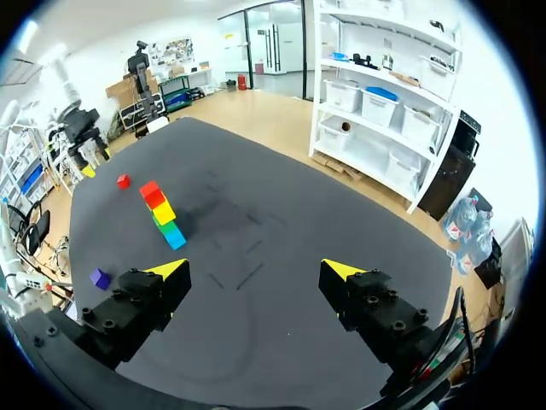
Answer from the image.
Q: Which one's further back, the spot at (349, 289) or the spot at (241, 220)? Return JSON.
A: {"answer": "spot at (241, 220)"}
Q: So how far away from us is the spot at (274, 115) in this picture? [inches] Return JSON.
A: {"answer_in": 97.5}
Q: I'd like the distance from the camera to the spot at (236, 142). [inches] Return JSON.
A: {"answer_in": 22.2}
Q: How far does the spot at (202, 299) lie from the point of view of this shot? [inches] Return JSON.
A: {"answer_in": 9.5}
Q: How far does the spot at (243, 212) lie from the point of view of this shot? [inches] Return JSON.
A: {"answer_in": 14.2}
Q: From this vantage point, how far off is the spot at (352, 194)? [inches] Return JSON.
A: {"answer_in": 14.8}
